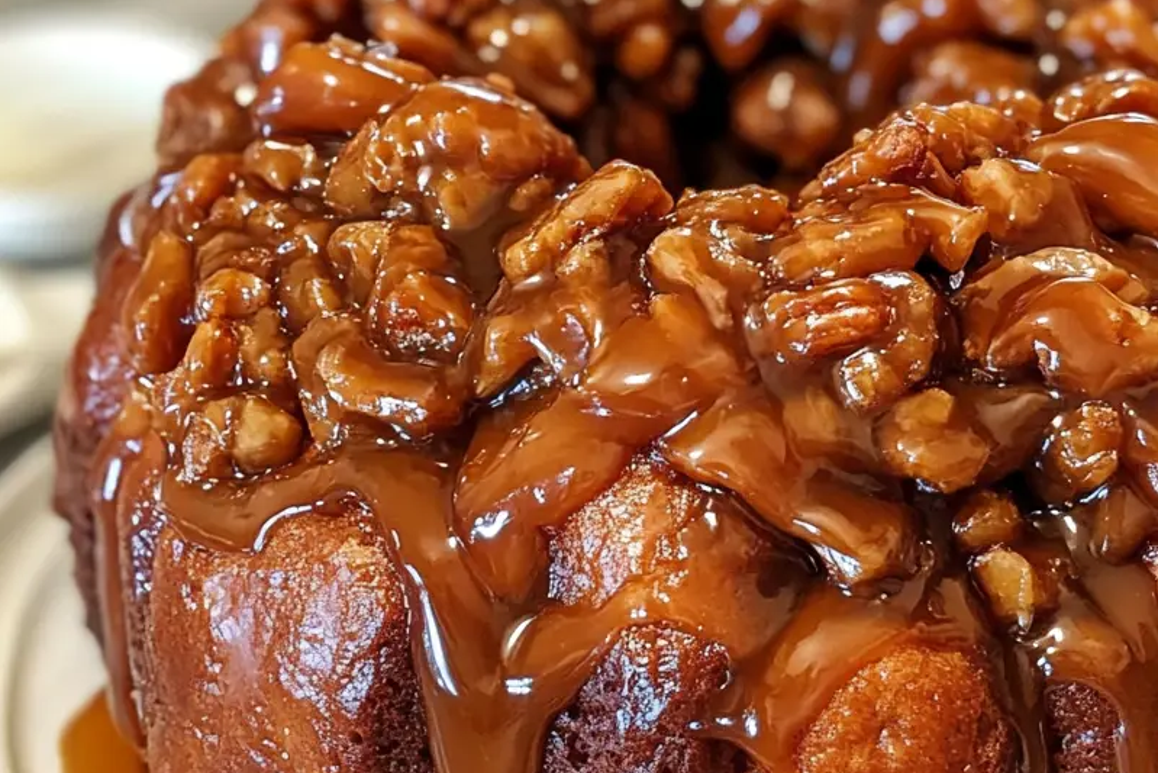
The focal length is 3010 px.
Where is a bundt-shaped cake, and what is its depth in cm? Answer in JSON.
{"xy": [761, 456], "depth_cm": 48.1}
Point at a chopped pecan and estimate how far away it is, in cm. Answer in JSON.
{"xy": [587, 216], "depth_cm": 50.0}
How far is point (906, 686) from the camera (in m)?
0.484
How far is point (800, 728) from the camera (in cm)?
48.3
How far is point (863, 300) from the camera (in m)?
0.481
